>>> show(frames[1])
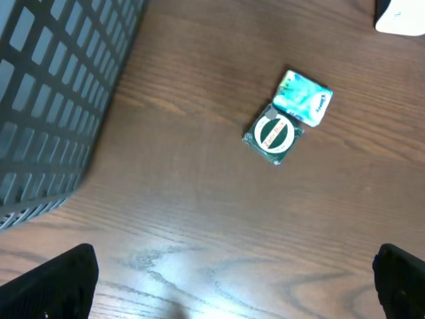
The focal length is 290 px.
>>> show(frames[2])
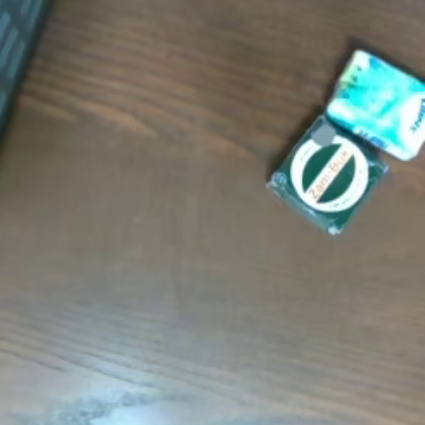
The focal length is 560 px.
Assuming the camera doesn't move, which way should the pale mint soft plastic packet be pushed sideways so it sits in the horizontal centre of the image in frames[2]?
left
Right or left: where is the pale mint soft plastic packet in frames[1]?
right
